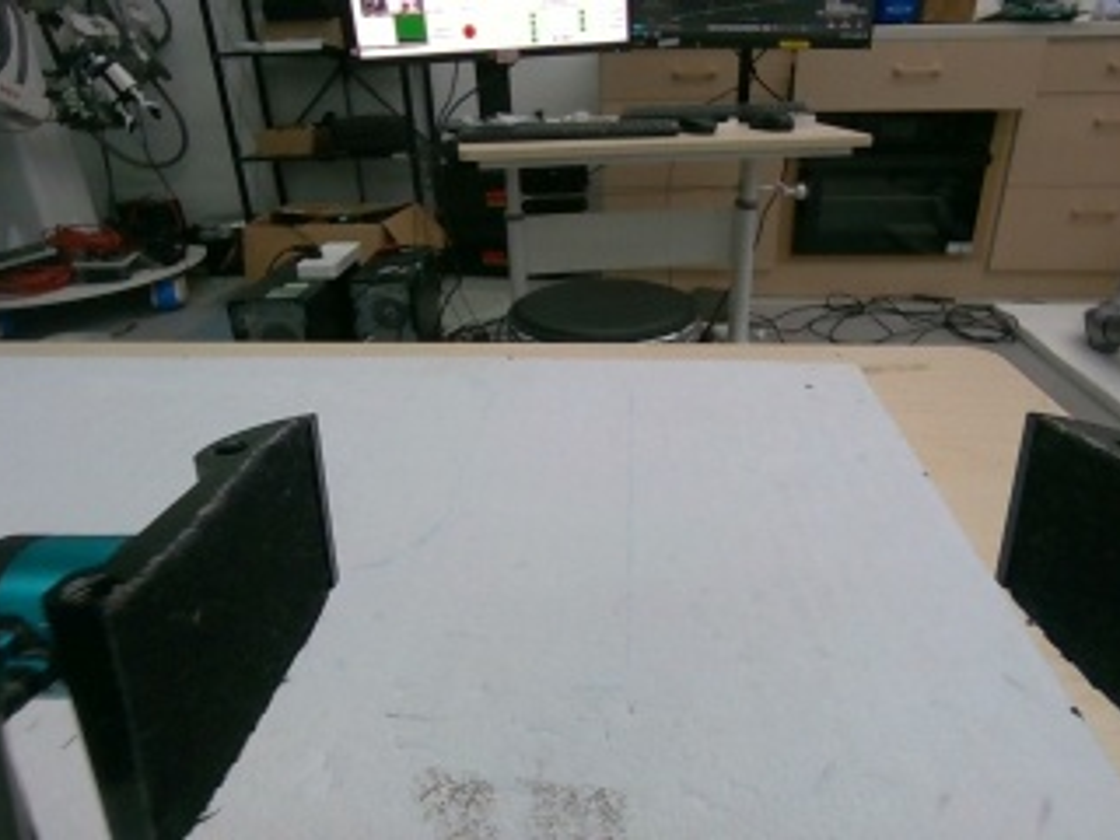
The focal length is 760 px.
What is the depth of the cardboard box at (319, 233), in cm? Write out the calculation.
Physical span ≈ 63.2 cm
Edges: (245, 246), (428, 216)
Apparent span = √((428 - 245)² + (246 - 216)²) = 185 px
Distance = focal length · physical span / apparent span = 760 · 63.2 / 185 = 259.6 cm
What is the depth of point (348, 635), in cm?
23.8
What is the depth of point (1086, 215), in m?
2.436
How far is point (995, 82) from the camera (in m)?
2.242
